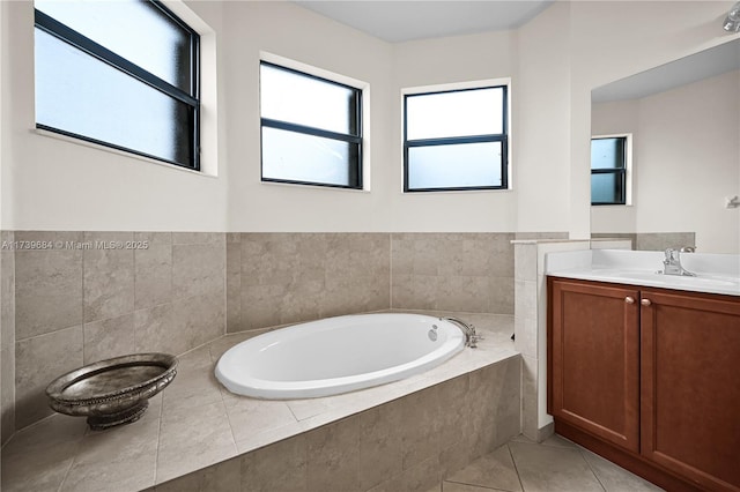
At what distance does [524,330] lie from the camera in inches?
68.7

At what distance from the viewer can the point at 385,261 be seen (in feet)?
9.27

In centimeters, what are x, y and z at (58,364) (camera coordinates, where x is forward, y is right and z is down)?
(126, -122, 46)

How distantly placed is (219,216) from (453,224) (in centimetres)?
181

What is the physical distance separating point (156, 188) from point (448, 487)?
6.56ft

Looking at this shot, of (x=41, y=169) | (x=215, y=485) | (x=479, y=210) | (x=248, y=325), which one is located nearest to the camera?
(x=215, y=485)

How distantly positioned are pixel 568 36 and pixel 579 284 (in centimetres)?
181

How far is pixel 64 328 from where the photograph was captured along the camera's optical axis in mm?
1282

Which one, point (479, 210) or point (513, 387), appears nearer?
point (513, 387)

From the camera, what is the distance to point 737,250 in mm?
1517

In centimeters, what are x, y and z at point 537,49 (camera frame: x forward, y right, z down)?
(245, 127, -150)

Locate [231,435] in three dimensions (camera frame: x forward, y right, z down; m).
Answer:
(1.05, -0.45, 0.62)

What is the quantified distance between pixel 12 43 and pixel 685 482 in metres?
3.00

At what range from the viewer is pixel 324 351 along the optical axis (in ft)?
6.91

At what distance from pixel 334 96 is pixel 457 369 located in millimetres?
2307

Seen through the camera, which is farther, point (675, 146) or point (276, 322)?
point (276, 322)

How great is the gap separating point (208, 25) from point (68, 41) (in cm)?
87

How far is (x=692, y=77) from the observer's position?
1652 millimetres

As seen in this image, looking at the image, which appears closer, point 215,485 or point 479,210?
point 215,485

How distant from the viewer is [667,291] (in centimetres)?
129

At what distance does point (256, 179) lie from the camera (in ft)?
7.40

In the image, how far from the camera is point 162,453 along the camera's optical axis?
0.98 m

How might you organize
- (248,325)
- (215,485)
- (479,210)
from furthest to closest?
1. (479,210)
2. (248,325)
3. (215,485)
